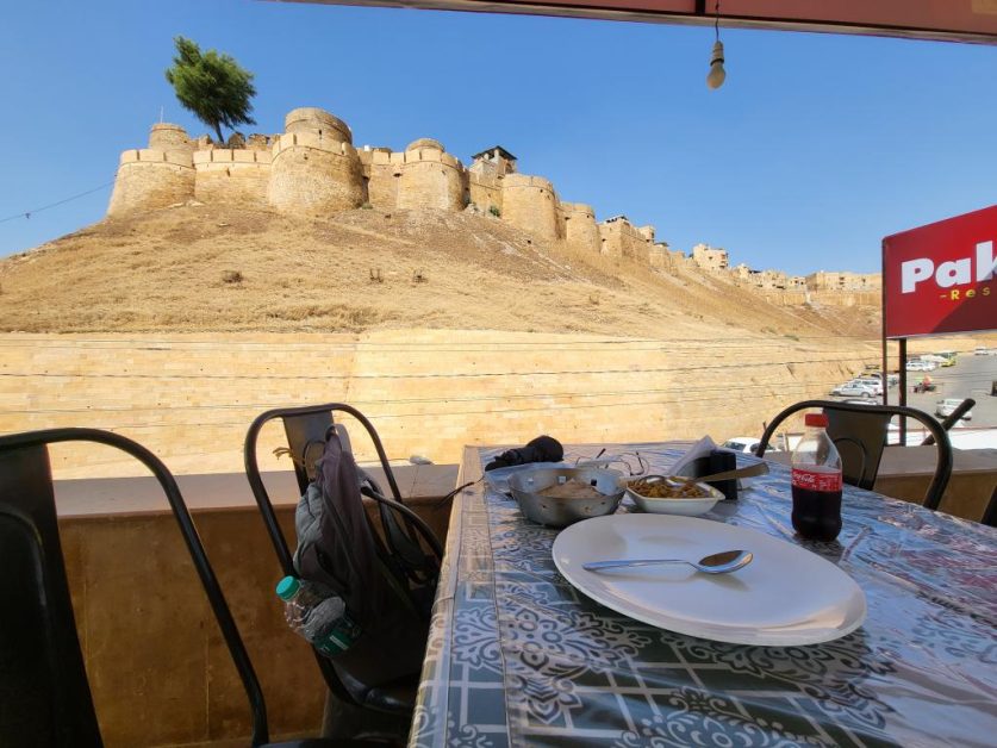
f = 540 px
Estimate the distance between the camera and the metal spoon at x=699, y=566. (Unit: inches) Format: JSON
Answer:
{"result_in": 20.9}
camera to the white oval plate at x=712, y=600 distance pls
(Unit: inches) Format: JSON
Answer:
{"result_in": 19.2}
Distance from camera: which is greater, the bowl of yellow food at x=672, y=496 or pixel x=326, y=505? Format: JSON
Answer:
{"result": "bowl of yellow food at x=672, y=496"}
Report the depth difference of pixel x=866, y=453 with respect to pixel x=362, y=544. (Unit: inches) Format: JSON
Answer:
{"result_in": 14.1}
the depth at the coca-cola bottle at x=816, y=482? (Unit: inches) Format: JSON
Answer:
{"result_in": 24.9}
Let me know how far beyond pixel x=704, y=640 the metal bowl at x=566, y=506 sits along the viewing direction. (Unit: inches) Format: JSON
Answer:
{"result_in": 8.3}
